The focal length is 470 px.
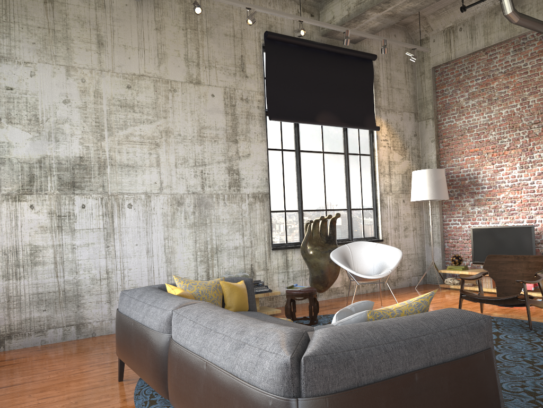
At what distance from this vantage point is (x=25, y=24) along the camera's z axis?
5824 millimetres

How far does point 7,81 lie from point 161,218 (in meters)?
2.54

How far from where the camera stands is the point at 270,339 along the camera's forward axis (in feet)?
6.82

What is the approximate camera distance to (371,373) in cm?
195

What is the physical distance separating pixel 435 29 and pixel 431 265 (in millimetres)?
4692

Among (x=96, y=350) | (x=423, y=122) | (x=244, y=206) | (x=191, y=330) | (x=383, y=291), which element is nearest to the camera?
(x=191, y=330)

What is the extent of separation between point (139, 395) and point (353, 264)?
404 centimetres

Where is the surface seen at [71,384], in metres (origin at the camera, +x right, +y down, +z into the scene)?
(-1.79, 1.47, 4.20)

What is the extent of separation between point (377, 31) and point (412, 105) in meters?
1.96

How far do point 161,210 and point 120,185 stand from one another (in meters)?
0.67

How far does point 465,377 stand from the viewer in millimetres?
2208

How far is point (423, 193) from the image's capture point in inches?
341

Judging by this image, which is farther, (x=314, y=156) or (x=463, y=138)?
(x=463, y=138)

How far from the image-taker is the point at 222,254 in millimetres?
7168

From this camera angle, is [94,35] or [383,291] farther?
[383,291]

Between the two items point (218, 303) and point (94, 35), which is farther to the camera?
point (94, 35)

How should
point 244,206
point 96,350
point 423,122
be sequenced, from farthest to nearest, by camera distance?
point 423,122, point 244,206, point 96,350

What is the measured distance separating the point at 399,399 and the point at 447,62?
865 cm

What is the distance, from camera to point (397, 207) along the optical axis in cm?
928

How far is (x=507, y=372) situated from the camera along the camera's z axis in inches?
156

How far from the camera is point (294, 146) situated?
8.11 metres

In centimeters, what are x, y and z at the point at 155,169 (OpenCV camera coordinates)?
(-164, -70, 665)

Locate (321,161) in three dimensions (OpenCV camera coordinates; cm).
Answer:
(90, -103, 842)
